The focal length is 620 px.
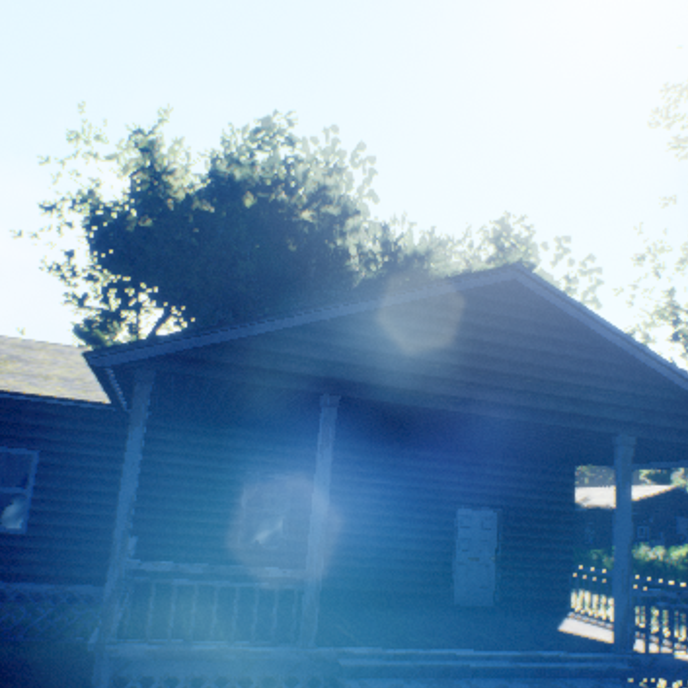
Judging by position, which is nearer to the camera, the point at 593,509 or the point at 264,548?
the point at 264,548

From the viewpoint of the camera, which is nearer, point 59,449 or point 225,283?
point 59,449

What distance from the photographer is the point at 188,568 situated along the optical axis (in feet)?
25.5

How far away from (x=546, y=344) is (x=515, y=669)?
4.97m

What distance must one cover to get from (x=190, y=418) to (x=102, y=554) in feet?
10.3

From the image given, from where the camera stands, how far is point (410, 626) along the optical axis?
10.5 meters

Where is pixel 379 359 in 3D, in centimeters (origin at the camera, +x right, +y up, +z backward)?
(52, -26, -908)

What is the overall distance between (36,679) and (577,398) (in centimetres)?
944

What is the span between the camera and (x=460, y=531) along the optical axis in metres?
14.0

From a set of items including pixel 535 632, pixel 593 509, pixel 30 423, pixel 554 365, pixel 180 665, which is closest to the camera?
pixel 180 665

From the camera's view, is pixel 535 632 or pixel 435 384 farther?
pixel 535 632

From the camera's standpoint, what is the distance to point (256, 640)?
28.0 feet

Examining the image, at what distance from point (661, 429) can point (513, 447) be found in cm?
319

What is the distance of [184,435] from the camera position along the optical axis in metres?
12.9

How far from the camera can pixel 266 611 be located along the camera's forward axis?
1095cm

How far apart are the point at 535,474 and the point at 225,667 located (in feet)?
31.4

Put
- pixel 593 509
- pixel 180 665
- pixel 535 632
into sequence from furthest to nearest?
pixel 593 509
pixel 535 632
pixel 180 665

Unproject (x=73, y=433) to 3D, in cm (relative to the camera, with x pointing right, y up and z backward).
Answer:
(-533, -182, -1237)

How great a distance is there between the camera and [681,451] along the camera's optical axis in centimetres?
1110

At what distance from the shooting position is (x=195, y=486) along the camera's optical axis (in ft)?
41.8

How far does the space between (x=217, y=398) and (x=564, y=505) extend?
31.1 feet

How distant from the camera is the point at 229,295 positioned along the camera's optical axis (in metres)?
46.1

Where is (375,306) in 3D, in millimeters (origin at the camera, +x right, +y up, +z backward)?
(445, 475, -8678)
